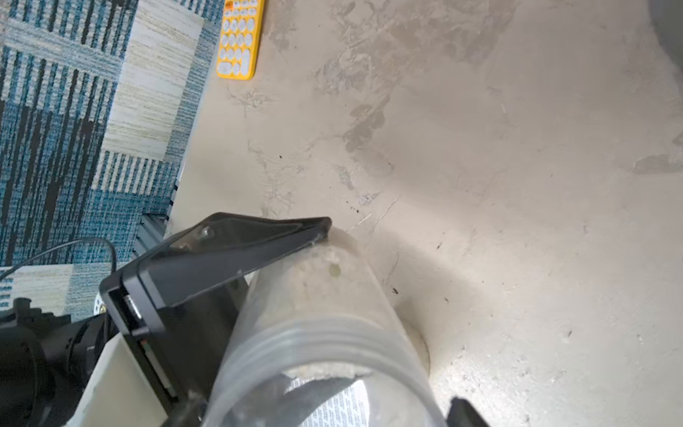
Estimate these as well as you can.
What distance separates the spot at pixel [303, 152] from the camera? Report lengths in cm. 47.9
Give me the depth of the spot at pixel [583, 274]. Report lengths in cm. 30.3
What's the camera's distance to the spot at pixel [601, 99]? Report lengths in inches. 11.9
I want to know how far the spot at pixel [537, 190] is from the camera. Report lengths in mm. 325
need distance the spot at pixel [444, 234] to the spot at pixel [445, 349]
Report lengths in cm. 10.5
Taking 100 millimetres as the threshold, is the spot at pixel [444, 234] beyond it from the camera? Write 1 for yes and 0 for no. 1
